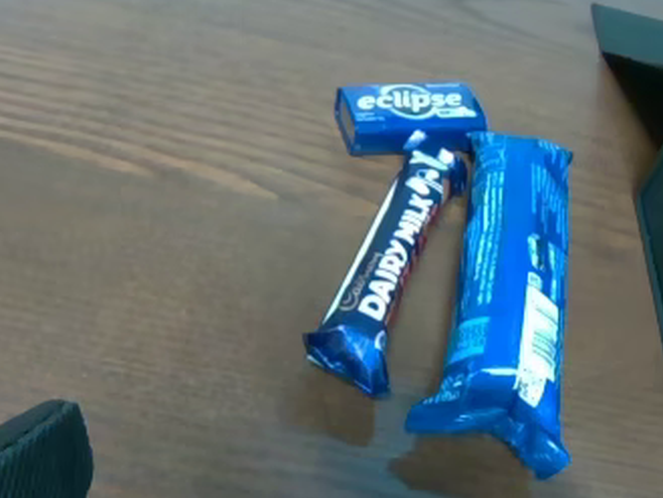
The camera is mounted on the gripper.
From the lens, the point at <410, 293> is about twenty-nine centimetres away.
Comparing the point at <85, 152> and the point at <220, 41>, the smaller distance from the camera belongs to the point at <85, 152>.
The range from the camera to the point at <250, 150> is thirty-four centimetres.
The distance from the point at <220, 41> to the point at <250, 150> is ten centimetres.
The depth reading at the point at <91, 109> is thirty-five centimetres.
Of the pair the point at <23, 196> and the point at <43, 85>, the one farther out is the point at <43, 85>.
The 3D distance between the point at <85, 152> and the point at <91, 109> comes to three centimetres.
